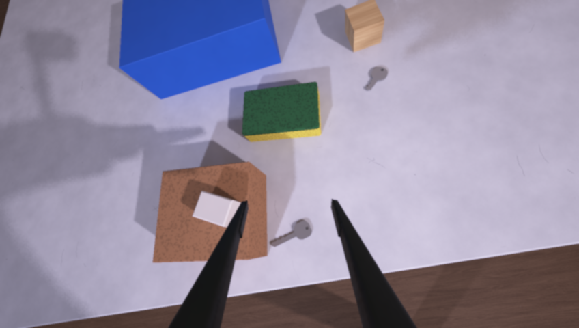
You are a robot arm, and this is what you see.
Prompt: From the wrist cam's point of view, where is the key located at (377, 76) relative to the gripper's aim, horizontally and vertically? Reply in plain English.
Response: 12.4 cm to the right and 4.8 cm up in the gripper frame.

Prompt: Lateral shift needed to align the end effector with the box located at (194, 42)? Tell me briefly.
Response: 12.3 cm to the left or so.

Prompt: For this image, determine the depth of the cube located at (364, 25). Tell me briefly.
Response: Approximately 33.6 cm.

Prompt: how far till the fingertips are even with the key located at (377, 76)
Tell me briefly.
Response: Close to 22.8 cm.

